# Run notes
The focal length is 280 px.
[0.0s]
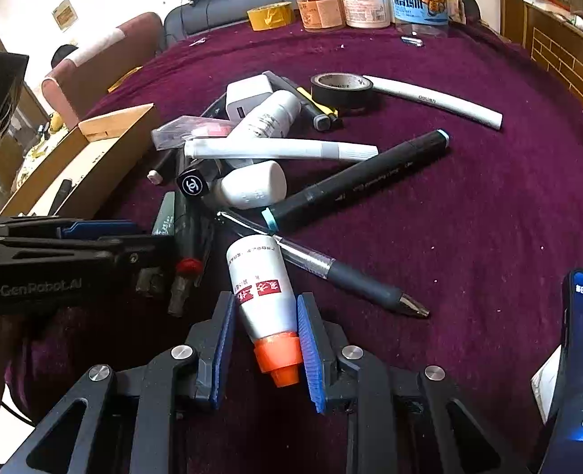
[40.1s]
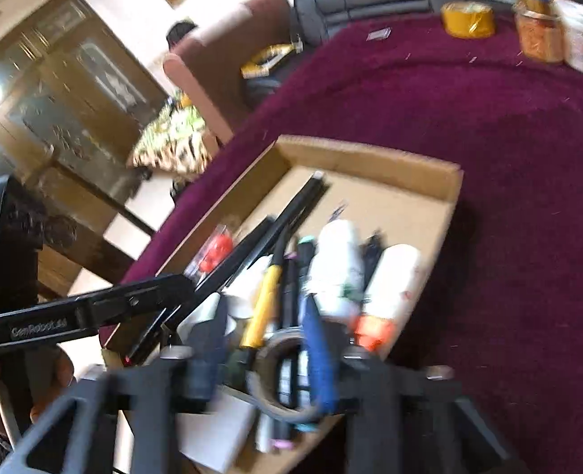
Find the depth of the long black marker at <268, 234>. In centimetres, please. 23.6 cm
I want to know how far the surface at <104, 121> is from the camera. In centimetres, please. 239.3 cm
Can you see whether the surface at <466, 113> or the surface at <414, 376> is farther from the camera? the surface at <466, 113>
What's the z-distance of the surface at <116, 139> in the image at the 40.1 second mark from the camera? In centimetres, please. 256.2 cm
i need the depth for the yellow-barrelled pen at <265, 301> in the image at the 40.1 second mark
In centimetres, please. 17.7 cm
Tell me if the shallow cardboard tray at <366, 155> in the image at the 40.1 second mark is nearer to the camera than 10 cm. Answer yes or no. no
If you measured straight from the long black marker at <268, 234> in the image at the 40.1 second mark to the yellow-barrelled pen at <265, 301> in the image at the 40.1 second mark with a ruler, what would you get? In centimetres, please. 7.4 cm
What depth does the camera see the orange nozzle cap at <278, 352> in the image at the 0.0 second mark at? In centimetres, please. 10.3 cm
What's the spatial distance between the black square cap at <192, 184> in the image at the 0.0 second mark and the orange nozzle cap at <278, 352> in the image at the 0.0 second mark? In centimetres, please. 11.0 cm
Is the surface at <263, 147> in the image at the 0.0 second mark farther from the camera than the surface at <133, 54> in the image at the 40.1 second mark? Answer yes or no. no
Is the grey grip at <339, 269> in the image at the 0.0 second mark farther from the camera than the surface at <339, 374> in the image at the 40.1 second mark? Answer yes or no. yes
